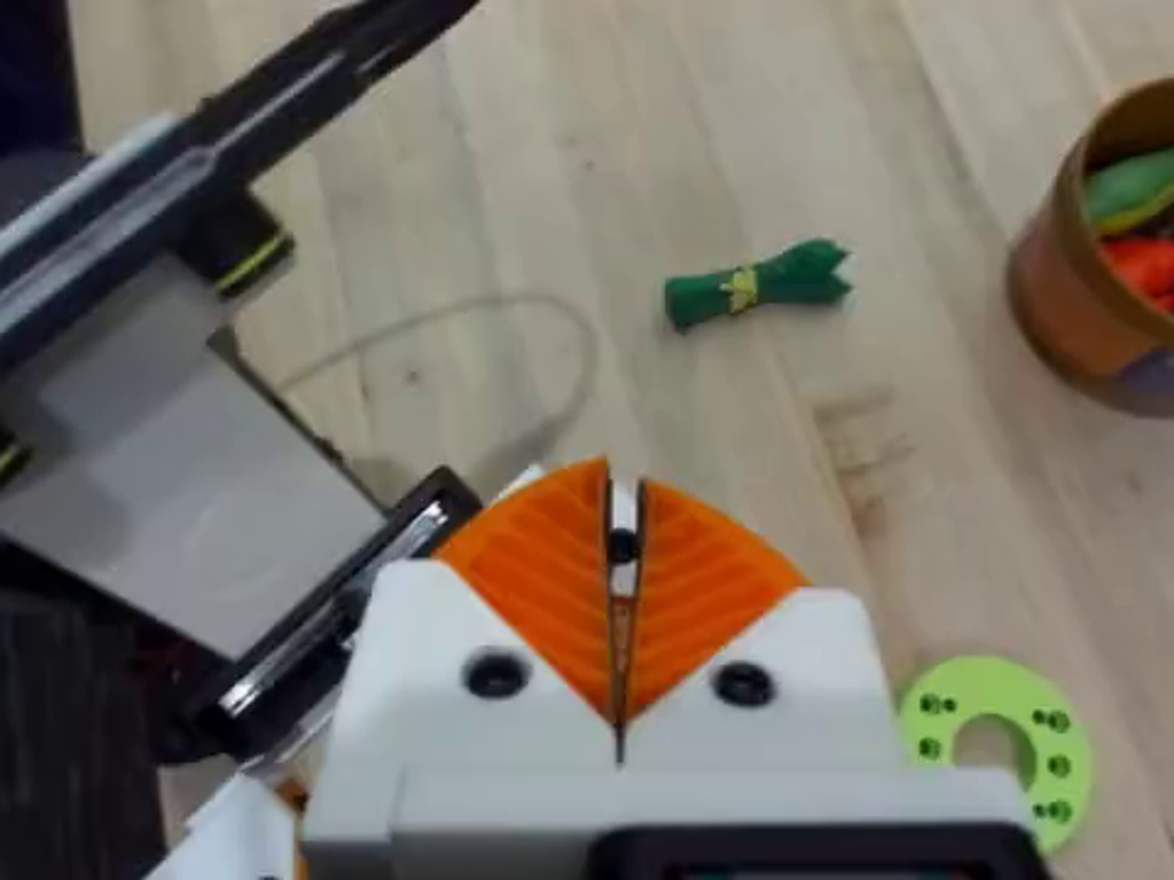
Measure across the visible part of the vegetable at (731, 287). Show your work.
Actual span ≈ 9.4 cm
Opposite edges: (664, 300), (837, 269)
Span in the image = sqrt((837 - 664)^2 + (300 - 269)^2) = 176 px
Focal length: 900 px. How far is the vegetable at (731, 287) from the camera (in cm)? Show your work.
Distance from the camera = focal length * actual span / span in the image = 900 * 9.4 / 176 = 48.1 cm
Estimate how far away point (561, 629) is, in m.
0.142
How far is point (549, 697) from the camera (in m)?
0.125
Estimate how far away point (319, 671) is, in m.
0.260
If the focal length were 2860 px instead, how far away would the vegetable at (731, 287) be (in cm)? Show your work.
Distance from the camera = focal length * actual span / span in the image = 2860 * 9.4 / 176 = 152.8 cm
